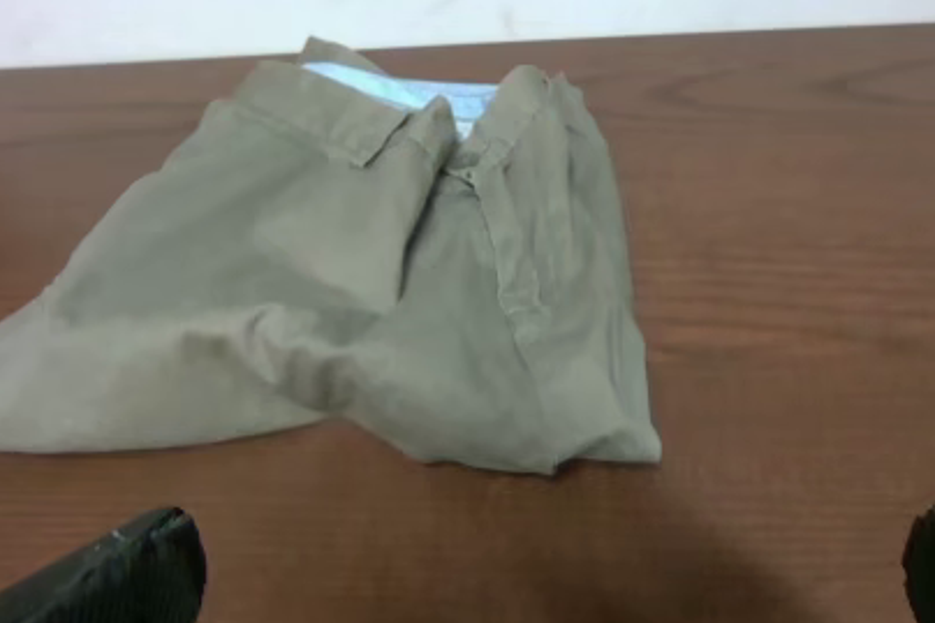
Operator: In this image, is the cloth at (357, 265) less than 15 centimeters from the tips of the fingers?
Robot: nope
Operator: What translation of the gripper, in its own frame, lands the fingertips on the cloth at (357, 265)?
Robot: left: 8.7 centimeters / down: 6.7 centimeters / forward: 22.7 centimeters
